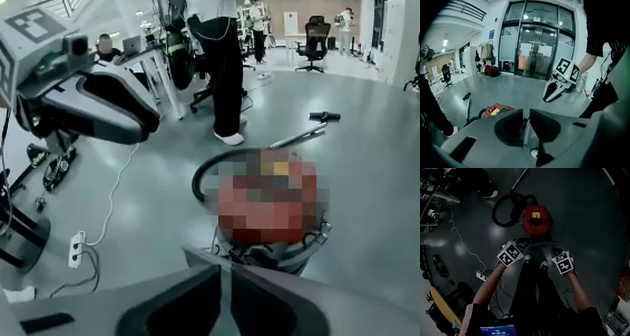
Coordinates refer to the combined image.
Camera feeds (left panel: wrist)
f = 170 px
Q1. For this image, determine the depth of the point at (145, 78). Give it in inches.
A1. 97in

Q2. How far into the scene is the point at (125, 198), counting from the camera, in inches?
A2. 45in

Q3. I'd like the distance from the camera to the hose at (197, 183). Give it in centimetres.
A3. 104cm

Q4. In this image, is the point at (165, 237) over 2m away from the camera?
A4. no

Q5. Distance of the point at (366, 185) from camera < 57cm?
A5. no

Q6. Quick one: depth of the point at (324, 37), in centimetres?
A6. 234cm

